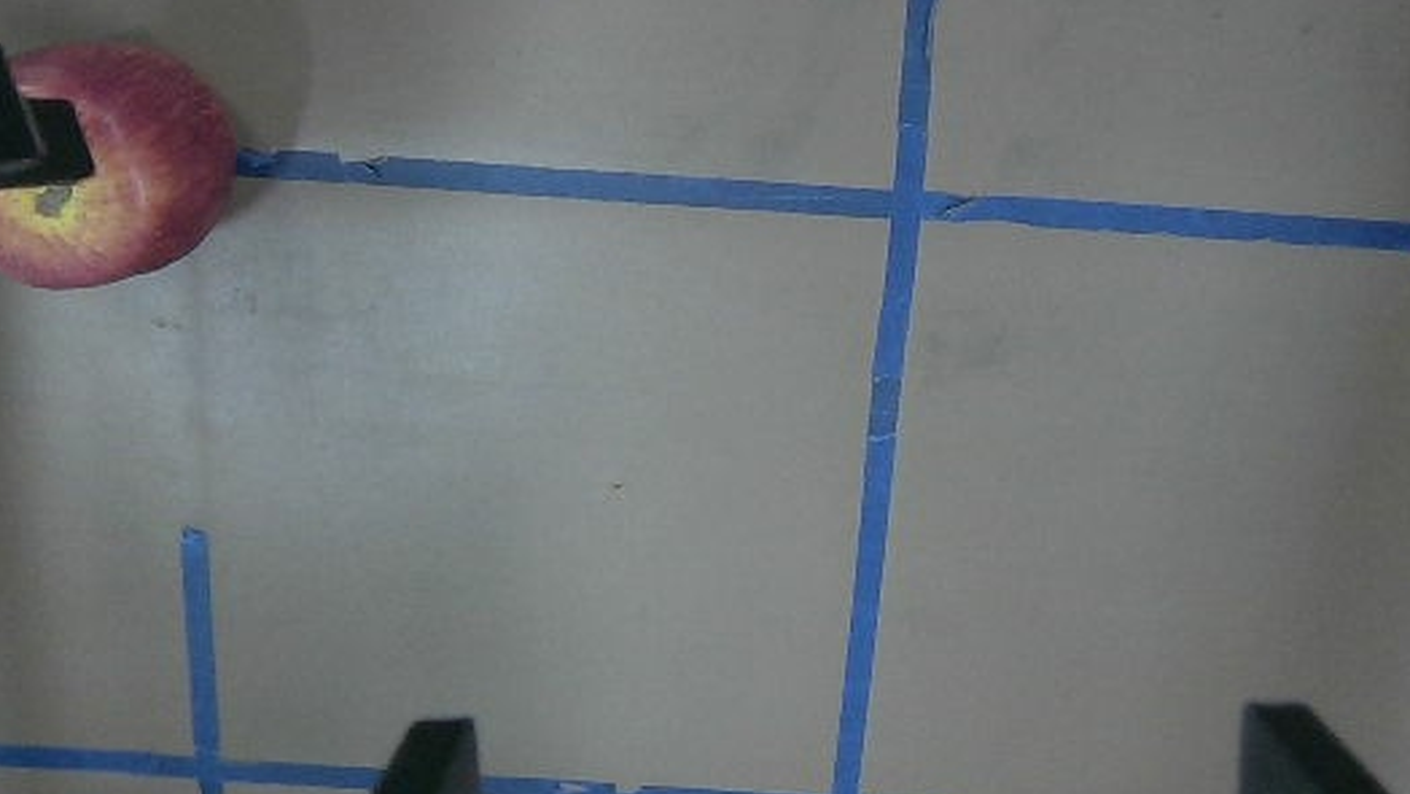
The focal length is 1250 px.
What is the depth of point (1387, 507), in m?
0.447
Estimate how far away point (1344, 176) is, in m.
0.415
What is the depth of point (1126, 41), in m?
0.404
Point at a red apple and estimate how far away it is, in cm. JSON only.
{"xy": [157, 133], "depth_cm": 36.9}
